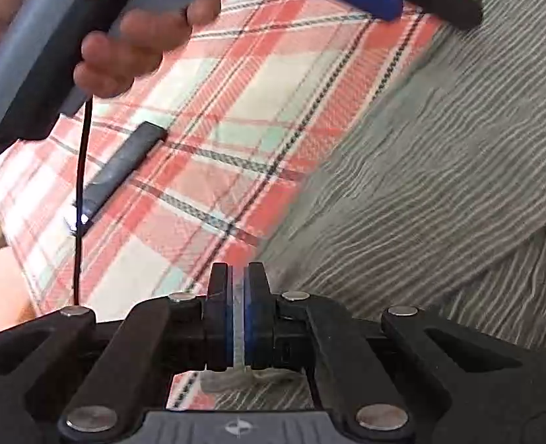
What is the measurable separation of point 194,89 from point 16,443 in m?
0.460

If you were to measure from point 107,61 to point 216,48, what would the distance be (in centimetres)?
36.1

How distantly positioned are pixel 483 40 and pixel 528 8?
0.030 metres

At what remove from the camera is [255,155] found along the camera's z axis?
33.9 cm

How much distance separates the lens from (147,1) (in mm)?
166

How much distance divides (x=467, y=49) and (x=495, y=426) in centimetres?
20.8

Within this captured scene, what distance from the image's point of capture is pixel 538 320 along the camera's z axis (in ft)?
0.460

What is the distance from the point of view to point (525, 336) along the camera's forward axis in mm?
141

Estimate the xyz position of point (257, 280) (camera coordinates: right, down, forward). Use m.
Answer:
(-0.004, 0.014, 0.118)

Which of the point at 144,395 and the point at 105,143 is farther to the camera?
the point at 105,143

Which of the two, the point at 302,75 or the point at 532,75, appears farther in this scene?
the point at 302,75

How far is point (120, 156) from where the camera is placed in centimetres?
46.3

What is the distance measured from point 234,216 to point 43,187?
395mm

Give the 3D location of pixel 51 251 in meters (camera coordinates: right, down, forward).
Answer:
(-0.216, 0.034, 0.456)

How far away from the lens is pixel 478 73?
0.209 m

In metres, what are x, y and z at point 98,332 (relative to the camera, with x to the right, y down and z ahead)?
(-0.033, 0.022, 0.089)

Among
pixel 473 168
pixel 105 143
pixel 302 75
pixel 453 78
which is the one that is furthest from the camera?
pixel 105 143

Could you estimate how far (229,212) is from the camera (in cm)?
31.7

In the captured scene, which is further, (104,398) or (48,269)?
(48,269)

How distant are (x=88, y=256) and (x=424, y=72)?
30.2 centimetres

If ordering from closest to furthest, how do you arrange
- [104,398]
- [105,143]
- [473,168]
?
[104,398] < [473,168] < [105,143]

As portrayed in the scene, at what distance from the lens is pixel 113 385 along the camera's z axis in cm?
6.7

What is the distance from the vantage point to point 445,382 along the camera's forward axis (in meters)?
0.068
